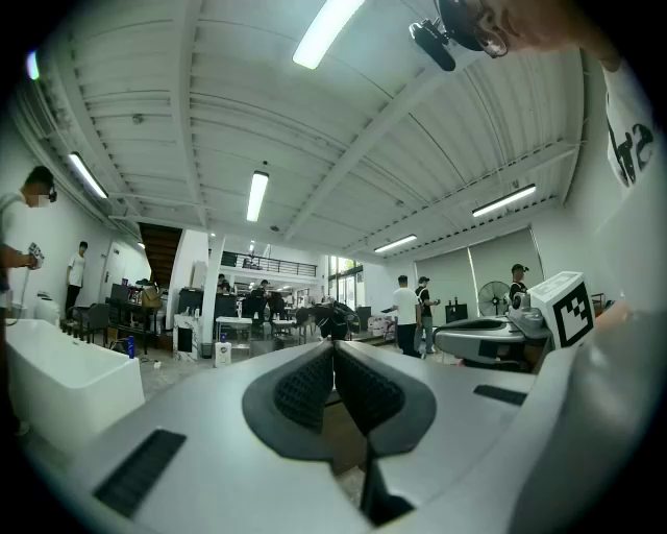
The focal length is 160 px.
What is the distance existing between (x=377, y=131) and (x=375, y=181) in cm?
102.2

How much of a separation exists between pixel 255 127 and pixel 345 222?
8.657 ft

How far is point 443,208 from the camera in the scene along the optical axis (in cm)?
261.2

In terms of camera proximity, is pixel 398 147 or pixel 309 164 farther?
pixel 309 164

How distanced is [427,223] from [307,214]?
9.698 feet

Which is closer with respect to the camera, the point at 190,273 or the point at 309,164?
the point at 309,164

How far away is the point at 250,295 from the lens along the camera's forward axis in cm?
357.1

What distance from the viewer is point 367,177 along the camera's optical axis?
7.460ft

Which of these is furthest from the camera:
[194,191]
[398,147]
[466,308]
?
[466,308]

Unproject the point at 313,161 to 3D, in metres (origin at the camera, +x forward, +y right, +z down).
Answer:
(1.959, -0.274, -1.436)

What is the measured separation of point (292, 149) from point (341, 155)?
0.651m

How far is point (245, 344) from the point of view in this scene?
323.2cm

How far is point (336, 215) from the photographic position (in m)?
3.346

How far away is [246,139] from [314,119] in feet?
2.892

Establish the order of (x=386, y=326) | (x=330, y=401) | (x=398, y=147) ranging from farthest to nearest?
(x=386, y=326) → (x=398, y=147) → (x=330, y=401)

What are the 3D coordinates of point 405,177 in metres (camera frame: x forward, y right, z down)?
(2.204, 1.159, -1.381)

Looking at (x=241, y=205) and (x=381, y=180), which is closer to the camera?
(x=381, y=180)

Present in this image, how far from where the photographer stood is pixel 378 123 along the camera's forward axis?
1299mm

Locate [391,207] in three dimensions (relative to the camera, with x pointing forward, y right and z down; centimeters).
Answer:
(300.4, 118.4, -117.0)

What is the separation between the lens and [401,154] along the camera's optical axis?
1801 millimetres

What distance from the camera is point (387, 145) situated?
1.683 m

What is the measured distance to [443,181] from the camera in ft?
7.141

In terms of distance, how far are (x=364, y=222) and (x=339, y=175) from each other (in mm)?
1782
